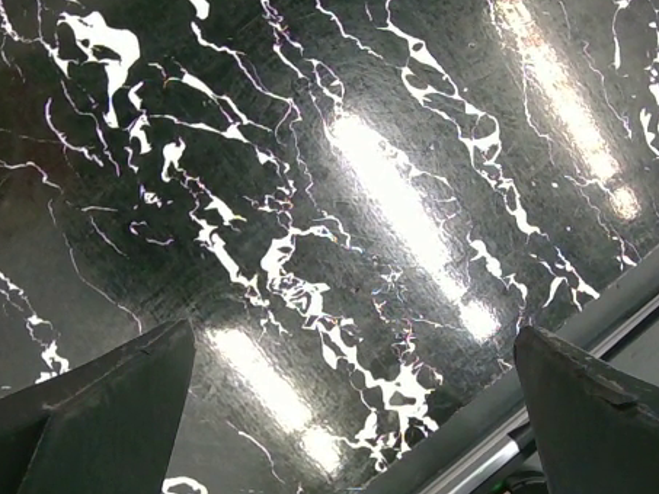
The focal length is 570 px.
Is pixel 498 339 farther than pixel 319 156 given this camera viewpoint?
Yes

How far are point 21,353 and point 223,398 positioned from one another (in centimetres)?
10.9

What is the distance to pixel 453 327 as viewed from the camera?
349 mm

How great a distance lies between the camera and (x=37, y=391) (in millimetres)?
98

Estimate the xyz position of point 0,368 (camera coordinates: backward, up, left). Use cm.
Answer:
(-30.5, -6.4, 17.3)

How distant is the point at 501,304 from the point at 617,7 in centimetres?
19.9

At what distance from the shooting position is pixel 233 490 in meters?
0.334

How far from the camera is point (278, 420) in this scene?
335 mm

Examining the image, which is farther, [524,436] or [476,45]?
[524,436]

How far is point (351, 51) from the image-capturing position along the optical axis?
322 mm

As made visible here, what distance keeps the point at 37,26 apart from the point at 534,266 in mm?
308

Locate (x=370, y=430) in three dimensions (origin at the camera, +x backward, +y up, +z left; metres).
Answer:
(-0.346, -0.114, -0.025)

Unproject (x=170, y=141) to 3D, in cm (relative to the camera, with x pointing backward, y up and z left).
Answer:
(-30.9, 5.6, 8.4)

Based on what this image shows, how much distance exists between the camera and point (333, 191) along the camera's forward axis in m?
0.327

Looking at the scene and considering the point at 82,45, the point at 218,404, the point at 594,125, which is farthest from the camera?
the point at 594,125

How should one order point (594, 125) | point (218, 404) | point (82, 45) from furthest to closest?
point (594, 125) → point (218, 404) → point (82, 45)

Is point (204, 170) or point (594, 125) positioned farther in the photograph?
point (594, 125)

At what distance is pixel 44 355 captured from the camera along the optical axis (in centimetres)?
30.8

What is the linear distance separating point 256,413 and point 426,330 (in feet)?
0.373

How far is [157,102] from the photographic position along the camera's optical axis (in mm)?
306

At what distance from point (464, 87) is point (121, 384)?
28.4cm

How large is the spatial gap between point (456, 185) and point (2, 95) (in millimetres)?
247

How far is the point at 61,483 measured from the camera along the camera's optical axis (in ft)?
0.283
